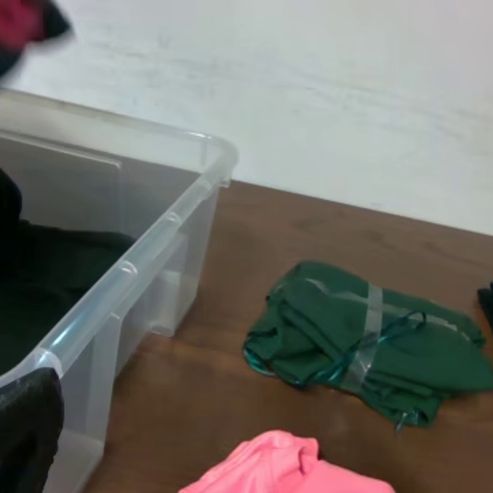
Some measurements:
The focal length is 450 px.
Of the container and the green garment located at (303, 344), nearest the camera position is the green garment.
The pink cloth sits 0.23 m from the camera.
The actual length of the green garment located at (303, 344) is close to 0.17 m.
